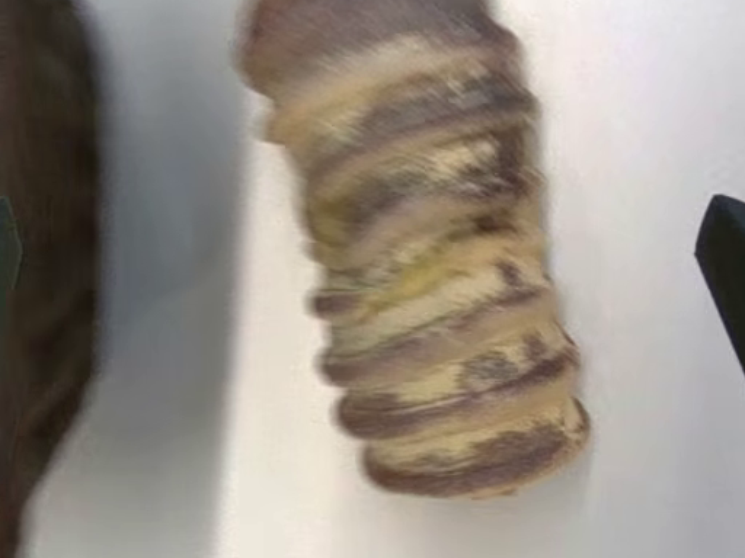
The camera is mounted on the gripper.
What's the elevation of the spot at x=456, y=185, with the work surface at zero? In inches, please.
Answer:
1.6 in
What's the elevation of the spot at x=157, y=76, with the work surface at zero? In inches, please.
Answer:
0.0 in
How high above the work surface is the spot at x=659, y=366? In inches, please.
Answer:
0.0 in
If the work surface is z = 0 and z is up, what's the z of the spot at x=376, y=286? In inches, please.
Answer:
1.7 in
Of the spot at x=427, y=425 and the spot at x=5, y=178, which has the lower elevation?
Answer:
the spot at x=427, y=425
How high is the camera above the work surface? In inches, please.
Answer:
10.6 in
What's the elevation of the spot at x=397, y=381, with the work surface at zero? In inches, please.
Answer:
1.6 in
